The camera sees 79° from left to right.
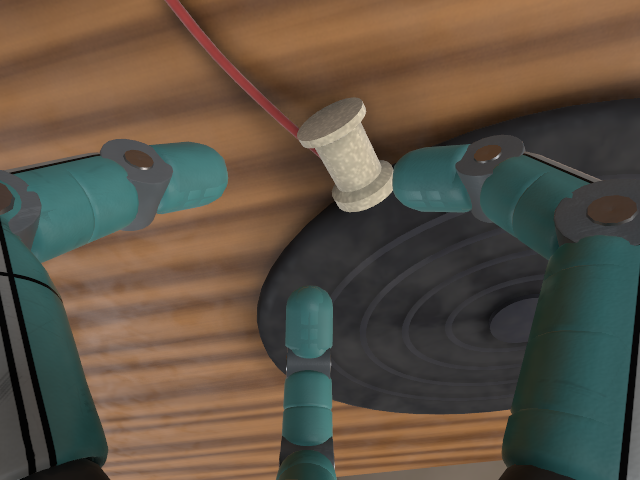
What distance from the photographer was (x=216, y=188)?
4.36 inches

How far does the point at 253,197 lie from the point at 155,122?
0.083 m

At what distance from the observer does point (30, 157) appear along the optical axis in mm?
273

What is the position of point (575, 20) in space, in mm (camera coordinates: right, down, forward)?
(145, -124, 222)

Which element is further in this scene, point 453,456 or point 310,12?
point 453,456

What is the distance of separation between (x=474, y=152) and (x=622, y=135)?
0.204 meters

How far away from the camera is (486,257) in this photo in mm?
299

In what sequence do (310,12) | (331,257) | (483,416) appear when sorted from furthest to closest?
(483,416)
(331,257)
(310,12)

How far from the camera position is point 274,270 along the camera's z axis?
31.7 centimetres

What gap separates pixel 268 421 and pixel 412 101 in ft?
1.433

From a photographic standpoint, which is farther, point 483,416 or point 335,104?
point 483,416

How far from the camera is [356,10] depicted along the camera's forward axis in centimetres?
21.8

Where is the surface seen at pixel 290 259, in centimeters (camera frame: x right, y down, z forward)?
(-2.3, 1.5, 30.3)

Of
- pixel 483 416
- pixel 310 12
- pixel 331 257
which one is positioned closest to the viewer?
pixel 310 12

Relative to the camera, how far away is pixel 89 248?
325 millimetres

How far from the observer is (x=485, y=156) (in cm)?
9.6

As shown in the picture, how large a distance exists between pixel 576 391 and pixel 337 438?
0.555 metres

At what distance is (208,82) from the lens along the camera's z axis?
242 mm

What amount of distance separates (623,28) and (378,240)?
0.190 metres

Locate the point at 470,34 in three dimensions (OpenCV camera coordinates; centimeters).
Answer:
(8.7, -11.9, 22.6)

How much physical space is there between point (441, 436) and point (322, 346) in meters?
0.489

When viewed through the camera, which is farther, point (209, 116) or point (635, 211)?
point (209, 116)

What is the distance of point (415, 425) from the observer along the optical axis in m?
0.521
